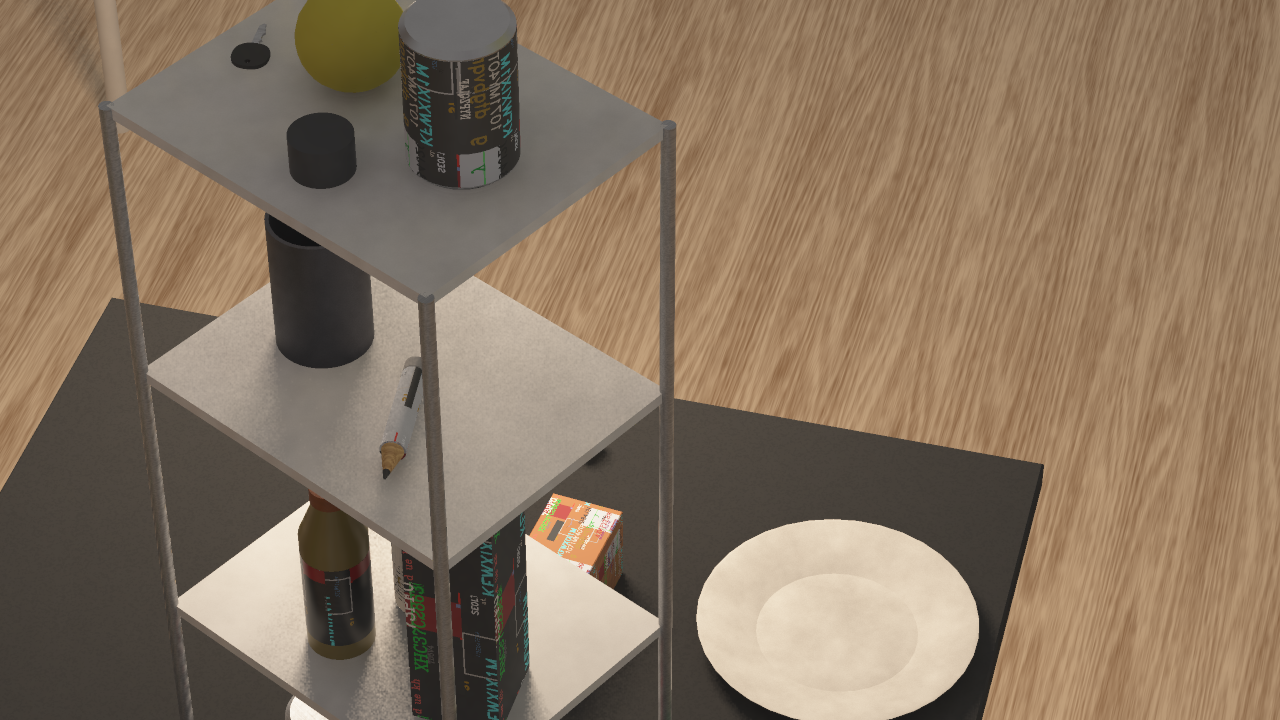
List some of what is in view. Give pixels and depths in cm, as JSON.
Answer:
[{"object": "marker", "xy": [402, 415], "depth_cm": 237.2}, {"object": "key", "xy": [252, 52], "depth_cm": 231.3}]

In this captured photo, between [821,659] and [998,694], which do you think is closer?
[821,659]

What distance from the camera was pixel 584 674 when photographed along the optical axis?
2.537m

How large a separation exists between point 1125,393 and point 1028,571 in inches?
13.11

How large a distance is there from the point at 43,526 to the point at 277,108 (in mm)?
834

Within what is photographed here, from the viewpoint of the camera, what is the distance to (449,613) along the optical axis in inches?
91.23

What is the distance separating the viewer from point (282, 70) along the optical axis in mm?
2303

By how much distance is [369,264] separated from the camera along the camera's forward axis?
7.078ft

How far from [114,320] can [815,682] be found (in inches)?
30.55

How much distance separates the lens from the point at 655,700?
9.338 ft

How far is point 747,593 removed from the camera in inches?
115.08

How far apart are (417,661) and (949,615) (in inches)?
23.71

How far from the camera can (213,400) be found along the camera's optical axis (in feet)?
7.907

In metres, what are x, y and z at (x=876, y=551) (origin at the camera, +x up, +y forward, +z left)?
(-0.163, 2.956, -0.202)

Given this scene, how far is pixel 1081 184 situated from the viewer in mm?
4497

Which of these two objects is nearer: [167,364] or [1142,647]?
[167,364]

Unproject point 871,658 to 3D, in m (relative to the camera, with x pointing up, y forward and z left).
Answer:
(-0.248, 2.875, -0.192)

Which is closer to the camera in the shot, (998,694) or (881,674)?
(881,674)
